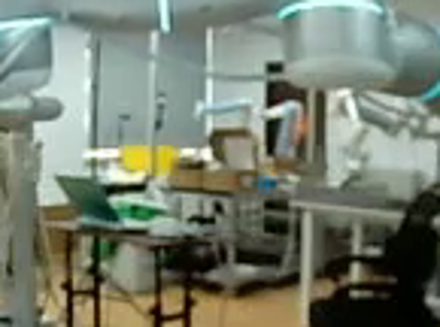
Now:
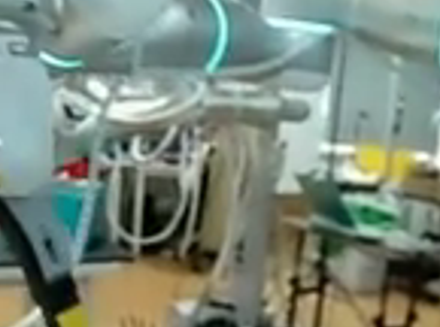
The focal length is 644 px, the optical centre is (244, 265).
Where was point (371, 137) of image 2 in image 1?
[135, 138]
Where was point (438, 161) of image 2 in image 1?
[204, 153]
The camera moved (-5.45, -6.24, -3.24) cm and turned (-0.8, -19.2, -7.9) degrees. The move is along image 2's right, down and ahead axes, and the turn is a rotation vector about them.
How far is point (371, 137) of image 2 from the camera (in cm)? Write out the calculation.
Same point in image 1: (135, 138)
Lens distortion: small
With the camera's turn undone = (135, 138) rotated by (0.8, 19.2, 7.9) degrees = (372, 129)
Shift in y = 129 - 137 = -8 px, too small to triangulate
Depth ≈ 513.6 cm
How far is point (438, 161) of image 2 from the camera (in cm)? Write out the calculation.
Same point in image 1: (204, 153)
Lens distortion: too large to triangulate
Depth ≈ 481.3 cm
